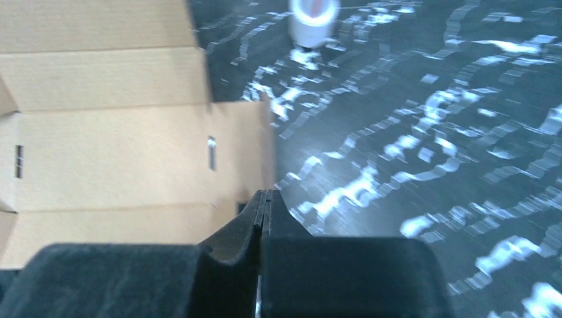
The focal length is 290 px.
Pixel [193, 240] is how far from the camera?
Approximately 0.256 m.
Checking: how far is pixel [219, 213] from my camera right now?
0.257 m from the camera.
For the log: distance between pixel [470, 123] and pixel [188, 202]?
It comes to 0.265 m.
What is the distance between pixel [457, 73] and pixel [193, 240], measured point to point?
Looks like 0.285 m.
camera to pixel [154, 303] distance pls
It's 0.029 m away.
Can you measure pixel [339, 117] to pixel [219, 213]?
About 0.139 m apart.
Tell me the distance from the camera to pixel [457, 73].
Roughly 0.262 m.
